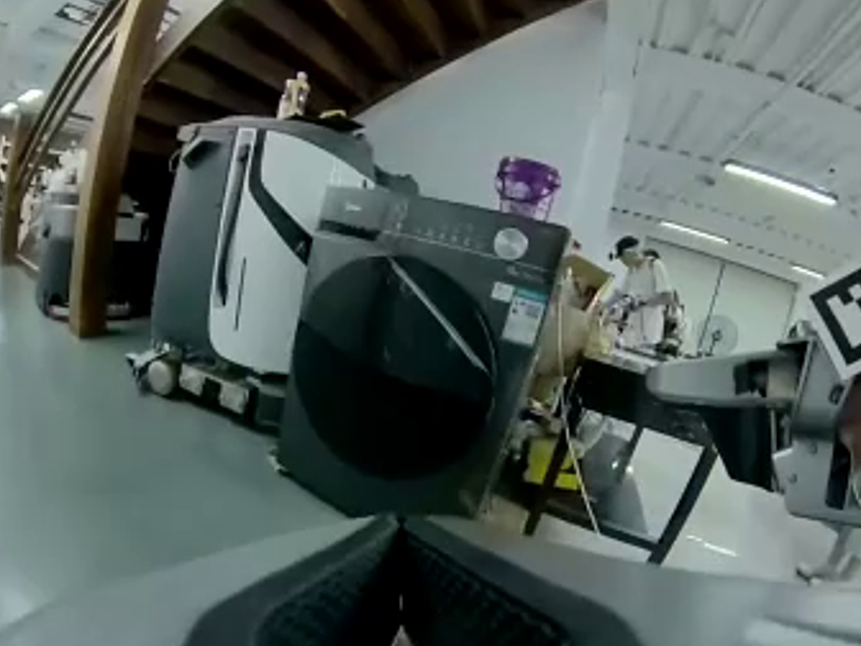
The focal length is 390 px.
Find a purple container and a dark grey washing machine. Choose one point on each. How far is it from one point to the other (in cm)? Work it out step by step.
Purple container: at (526, 183), depth: about 89.9 cm
Dark grey washing machine: at (429, 296), depth: about 79.8 cm
Difference in the image plane: about 39.1 cm
Depth difference = 89.9 - 79.8 = 10.1 cm
Straight-line distance = sqrt(difference in the image plane^2 + depth difference^2) = sqrt(39.1^2 + 10.1^2) = 40.4 cm
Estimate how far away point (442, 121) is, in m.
2.169
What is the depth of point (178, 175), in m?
1.242
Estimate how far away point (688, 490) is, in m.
0.991
